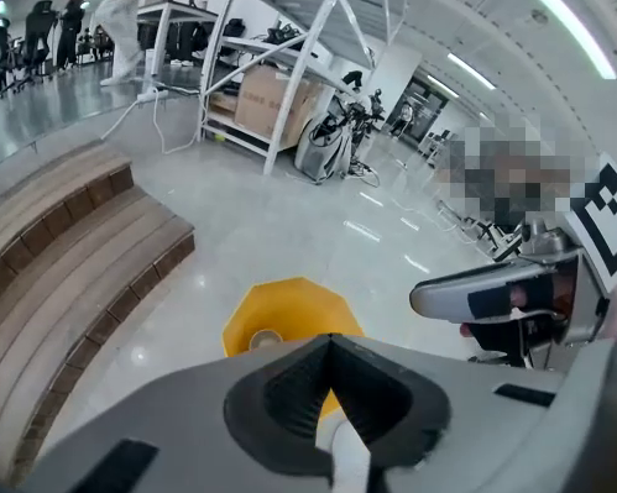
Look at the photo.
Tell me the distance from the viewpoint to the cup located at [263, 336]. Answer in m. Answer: 0.387 meters.
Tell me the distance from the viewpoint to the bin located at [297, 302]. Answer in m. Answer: 0.373 meters.
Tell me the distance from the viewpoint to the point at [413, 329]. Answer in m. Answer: 0.688 meters.
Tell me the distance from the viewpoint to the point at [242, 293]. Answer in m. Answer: 0.585 meters.
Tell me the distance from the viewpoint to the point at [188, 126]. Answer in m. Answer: 0.957 meters.
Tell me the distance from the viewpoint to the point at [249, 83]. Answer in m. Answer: 0.818 meters.
